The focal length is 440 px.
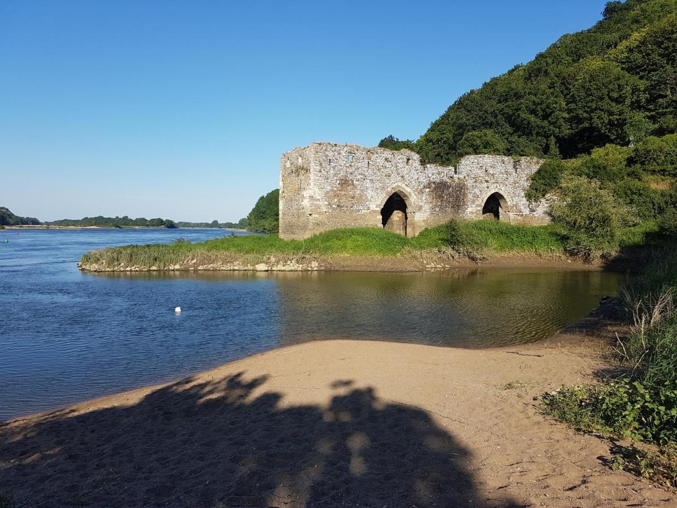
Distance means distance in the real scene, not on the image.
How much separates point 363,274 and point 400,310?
7.87 meters

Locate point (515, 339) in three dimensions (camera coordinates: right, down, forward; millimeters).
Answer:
(3913, 1885, 9656)

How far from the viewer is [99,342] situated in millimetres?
9656

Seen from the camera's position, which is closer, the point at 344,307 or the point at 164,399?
the point at 164,399

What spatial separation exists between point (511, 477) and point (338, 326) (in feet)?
24.4

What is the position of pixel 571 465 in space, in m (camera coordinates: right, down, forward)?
(2.00, 1.82, 3.76)

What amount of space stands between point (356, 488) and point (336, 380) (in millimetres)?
3040

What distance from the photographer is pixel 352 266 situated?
21.5m

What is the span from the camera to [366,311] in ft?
41.0

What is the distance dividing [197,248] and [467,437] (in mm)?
20712

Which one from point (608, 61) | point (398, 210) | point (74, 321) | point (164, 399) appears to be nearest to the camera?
point (164, 399)

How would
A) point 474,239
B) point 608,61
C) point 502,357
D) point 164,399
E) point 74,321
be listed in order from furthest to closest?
point 608,61
point 474,239
point 74,321
point 502,357
point 164,399

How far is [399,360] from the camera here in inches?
297

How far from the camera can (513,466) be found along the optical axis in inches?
151

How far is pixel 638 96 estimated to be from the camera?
30.4 m

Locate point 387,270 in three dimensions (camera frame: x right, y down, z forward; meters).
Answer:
(2.37, 0.81, 21.27)

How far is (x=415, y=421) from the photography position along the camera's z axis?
16.2ft

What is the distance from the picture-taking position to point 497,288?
16328 millimetres

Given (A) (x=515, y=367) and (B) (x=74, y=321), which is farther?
(B) (x=74, y=321)

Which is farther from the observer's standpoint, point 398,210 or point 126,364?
point 398,210

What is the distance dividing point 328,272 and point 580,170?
16.4m

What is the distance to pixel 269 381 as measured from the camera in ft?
22.1

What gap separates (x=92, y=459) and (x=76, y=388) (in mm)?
3251
